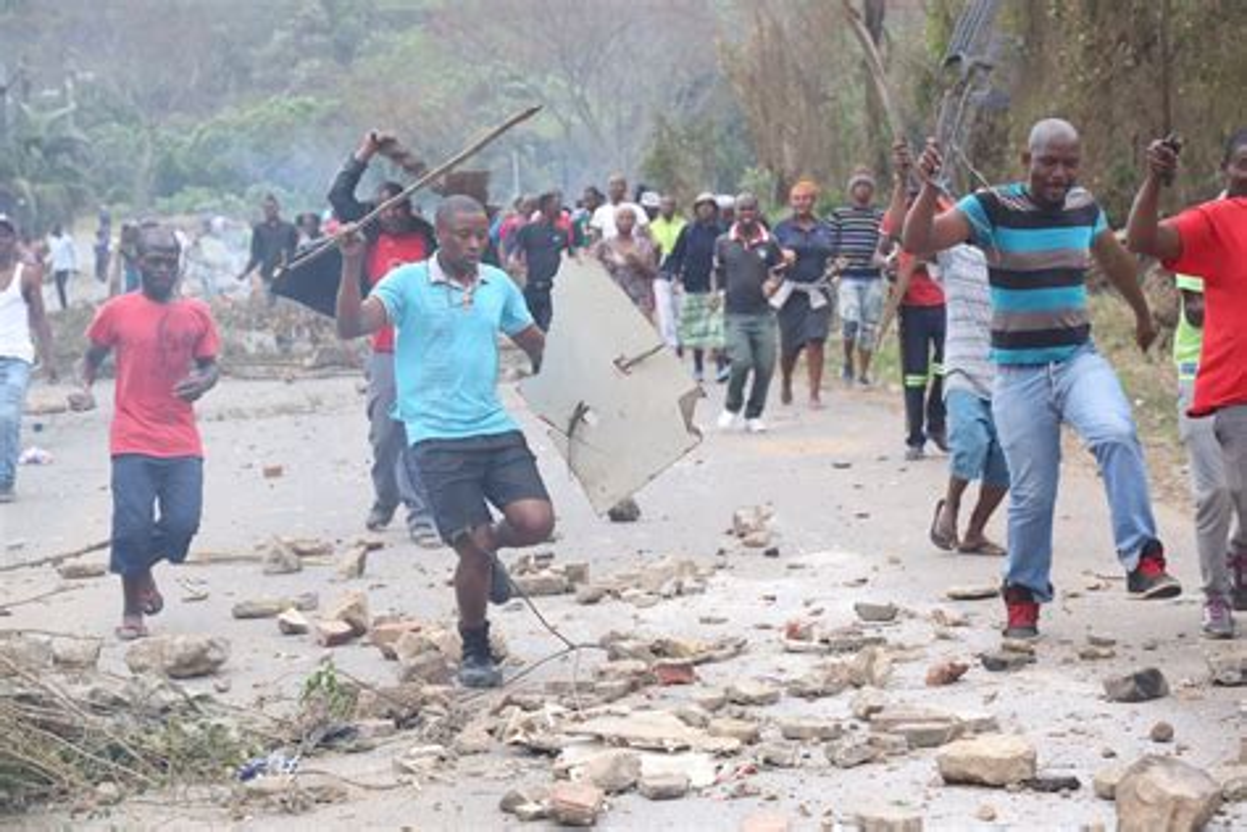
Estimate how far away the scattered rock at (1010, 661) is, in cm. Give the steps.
Endpoints: (979, 662), (1034, 658)
True size ~ 18.2 cm
Apparent size = sqrt((1034 - 979)**2 + (662 - 658)**2) = 55 px
Focal length ~ 3590 px
Distance = focal length * true size / apparent size = 3590 * 18.2 / 55 = 1188.0 cm
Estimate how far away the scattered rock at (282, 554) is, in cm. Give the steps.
Endpoints: (263, 562), (302, 562)
True size ~ 18.9 cm
Apparent size = 302 - 263 = 39 px
Distance = focal length * true size / apparent size = 3590 * 18.9 / 39 = 1739.8 cm
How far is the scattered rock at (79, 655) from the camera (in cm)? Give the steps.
Endpoints: (51, 654), (101, 654)
True size ~ 17.3 cm
Apparent size = 101 - 51 = 50 px
Distance = focal length * true size / apparent size = 3590 * 17.3 / 50 = 1242.1 cm
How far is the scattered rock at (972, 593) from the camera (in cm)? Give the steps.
Endpoints: (945, 593), (999, 592)
True size ~ 21.6 cm
Apparent size = sqrt((999 - 945)**2 + (593 - 592)**2) = 54 px
Distance = focal length * true size / apparent size = 3590 * 21.6 / 54 = 1436.0 cm
